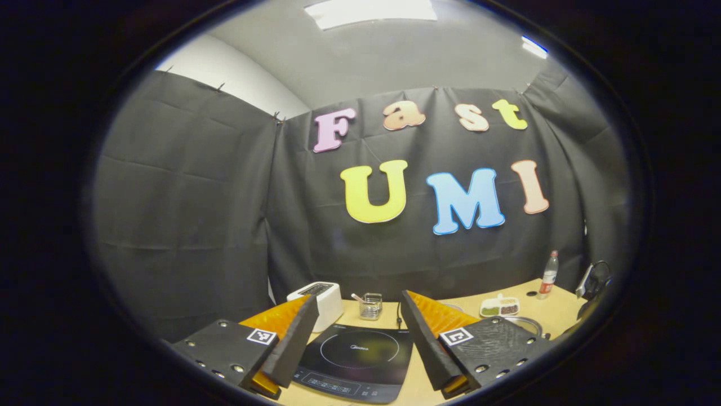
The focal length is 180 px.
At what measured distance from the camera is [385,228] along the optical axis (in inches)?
33.36

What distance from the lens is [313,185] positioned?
0.992 metres

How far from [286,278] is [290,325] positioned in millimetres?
991

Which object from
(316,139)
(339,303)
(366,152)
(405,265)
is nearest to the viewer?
(339,303)

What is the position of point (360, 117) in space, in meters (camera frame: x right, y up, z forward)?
(-0.001, 0.649, 1.024)

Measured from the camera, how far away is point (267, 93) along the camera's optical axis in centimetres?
152.2

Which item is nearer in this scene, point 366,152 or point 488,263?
point 488,263

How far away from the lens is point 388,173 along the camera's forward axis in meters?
0.883

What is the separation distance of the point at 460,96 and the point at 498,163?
601mm

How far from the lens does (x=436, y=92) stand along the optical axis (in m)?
0.919

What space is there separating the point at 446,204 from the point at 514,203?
0.390 metres

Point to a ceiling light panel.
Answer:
(372,11)

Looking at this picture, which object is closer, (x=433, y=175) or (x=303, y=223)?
(x=433, y=175)

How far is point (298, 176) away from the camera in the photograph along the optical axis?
1035 millimetres

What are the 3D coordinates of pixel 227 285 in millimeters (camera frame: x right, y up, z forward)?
(-671, -446, 644)

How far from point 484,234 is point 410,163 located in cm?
54.3

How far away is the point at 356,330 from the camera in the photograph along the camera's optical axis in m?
0.455

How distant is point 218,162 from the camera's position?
74.9cm
